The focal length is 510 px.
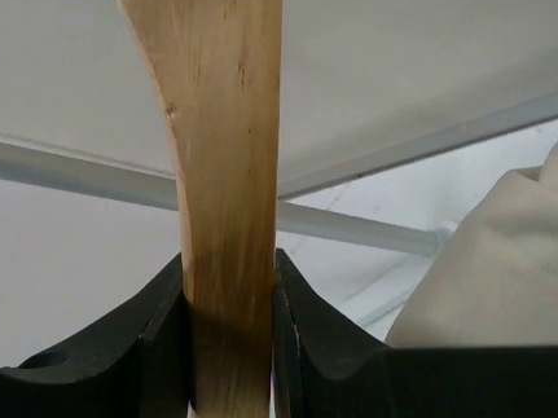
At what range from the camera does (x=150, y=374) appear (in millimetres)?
81

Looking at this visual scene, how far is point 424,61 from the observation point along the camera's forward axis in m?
0.422

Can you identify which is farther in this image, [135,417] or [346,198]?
[346,198]

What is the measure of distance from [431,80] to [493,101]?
0.246 feet

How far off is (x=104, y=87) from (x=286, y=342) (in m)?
0.516

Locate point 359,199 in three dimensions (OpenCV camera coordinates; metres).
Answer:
(0.103, -0.012, 0.673)

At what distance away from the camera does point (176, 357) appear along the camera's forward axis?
4.13 inches

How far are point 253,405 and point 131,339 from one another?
50mm

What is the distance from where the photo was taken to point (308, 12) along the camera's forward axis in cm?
36.6

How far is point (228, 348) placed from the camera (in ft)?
0.373

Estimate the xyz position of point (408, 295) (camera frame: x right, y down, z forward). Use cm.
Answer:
(13.7, 9.2, 55.7)

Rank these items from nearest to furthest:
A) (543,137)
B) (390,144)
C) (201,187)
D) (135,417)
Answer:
(135,417)
(201,187)
(543,137)
(390,144)

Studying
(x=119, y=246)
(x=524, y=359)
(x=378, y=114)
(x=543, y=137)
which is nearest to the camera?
(x=524, y=359)

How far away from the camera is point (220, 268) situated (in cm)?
10.6

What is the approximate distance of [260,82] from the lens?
90mm

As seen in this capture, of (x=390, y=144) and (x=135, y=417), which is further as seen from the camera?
(x=390, y=144)

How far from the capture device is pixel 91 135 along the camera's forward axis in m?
0.709

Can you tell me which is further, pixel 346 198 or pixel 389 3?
pixel 346 198

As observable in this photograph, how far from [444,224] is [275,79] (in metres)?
0.443

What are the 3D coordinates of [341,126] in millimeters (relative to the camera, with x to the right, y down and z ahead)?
(70, -94, 583)

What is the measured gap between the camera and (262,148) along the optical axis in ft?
0.316

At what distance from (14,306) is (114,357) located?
0.756 metres

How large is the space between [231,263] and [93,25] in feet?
1.254
